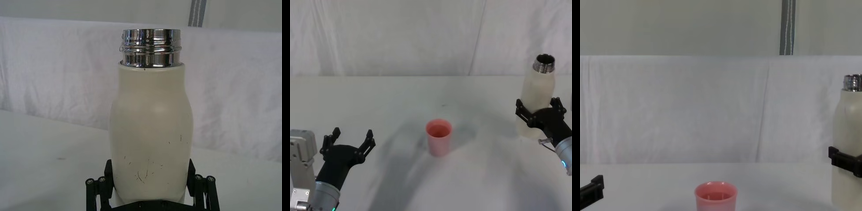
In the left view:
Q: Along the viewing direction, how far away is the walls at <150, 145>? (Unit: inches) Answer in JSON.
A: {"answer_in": 4.8}
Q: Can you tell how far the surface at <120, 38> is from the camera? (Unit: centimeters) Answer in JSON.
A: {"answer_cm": 49.0}
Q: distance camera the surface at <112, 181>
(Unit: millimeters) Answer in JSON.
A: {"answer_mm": 154}
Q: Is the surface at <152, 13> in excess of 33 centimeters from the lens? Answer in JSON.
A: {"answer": true}
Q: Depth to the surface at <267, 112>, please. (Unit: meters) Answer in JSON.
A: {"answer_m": 0.463}
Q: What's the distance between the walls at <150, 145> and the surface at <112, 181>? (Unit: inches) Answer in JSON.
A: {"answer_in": 2.4}
